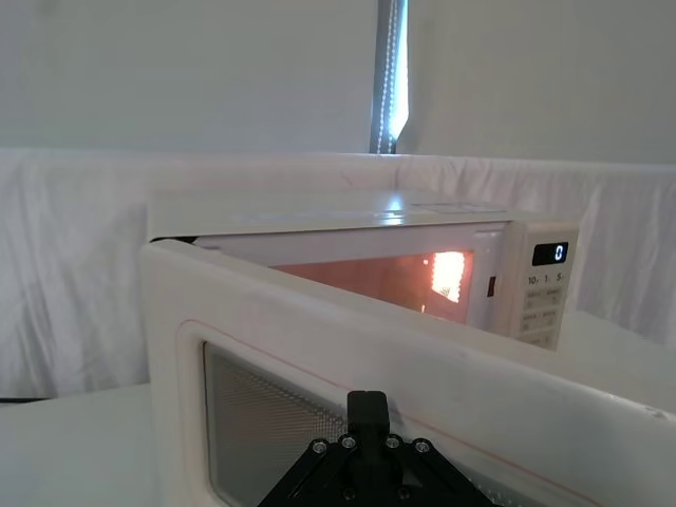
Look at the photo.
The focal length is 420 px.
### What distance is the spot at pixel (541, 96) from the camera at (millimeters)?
1015 mm.

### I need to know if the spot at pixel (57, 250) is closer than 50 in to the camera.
Yes.

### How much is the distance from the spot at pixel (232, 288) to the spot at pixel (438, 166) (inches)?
23.2 in.

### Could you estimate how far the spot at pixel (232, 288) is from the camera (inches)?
9.0 in.

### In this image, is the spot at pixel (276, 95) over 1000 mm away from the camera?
No.

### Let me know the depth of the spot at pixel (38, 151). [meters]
0.515 m.

